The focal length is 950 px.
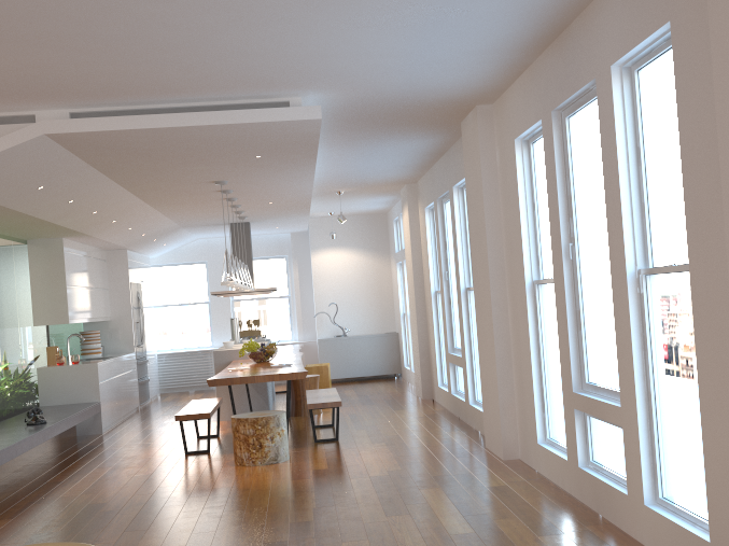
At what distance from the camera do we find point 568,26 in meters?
5.23

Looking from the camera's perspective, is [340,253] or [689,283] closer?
[689,283]

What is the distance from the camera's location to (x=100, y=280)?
12957 millimetres

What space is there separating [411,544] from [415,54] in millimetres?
2778

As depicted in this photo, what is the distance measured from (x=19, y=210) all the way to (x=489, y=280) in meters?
4.02

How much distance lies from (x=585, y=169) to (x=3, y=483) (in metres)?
5.57

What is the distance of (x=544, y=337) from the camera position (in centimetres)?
651

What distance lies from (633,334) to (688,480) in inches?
29.5

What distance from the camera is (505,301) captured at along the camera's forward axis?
7.23 metres

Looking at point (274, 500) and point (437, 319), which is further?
point (437, 319)

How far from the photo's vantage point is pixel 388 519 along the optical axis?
557 cm

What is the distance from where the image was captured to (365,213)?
1567 cm

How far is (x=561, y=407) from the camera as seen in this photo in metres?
6.19

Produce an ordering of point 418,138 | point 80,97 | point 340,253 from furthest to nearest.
point 340,253 > point 418,138 > point 80,97

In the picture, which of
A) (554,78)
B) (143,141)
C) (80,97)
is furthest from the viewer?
(143,141)

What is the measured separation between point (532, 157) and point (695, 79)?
9.70 ft

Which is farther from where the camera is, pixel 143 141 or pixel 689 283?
pixel 143 141

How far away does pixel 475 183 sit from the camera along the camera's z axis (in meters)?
7.52

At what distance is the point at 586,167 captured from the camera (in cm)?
533

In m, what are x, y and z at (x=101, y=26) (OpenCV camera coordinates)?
(-1.26, -1.19, 4.69)

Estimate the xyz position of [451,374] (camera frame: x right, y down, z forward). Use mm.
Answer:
(950, 1101, 10336)

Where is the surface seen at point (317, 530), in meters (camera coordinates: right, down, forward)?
(-0.27, 1.47, 5.45)

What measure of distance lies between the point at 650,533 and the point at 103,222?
760 cm
